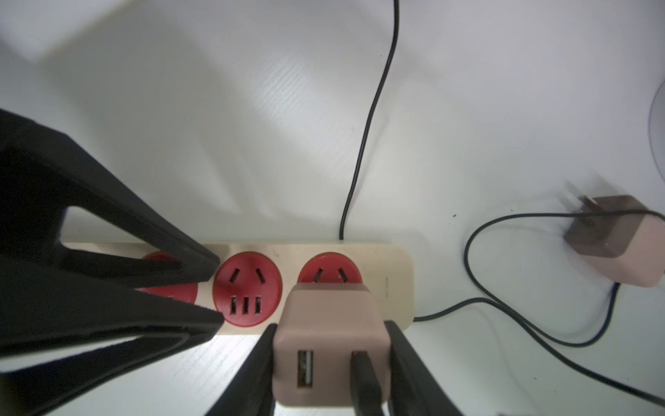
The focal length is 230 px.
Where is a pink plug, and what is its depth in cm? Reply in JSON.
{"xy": [327, 324], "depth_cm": 7.8}
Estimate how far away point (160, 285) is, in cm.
11.3
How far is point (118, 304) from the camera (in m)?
0.067
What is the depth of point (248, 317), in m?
0.127
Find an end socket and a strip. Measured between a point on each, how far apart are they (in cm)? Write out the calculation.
End socket: at (328, 268), depth ~ 13.0 cm
Strip: at (392, 281), depth ~ 13.5 cm
Difference across the image ~ 3.8 cm
Depth difference = 13.5 - 13.0 = 0.5 cm
Distance = sqrt(difference across the image**2 + depth difference**2) = sqrt(3.8**2 + 0.5**2) = 3.8 cm
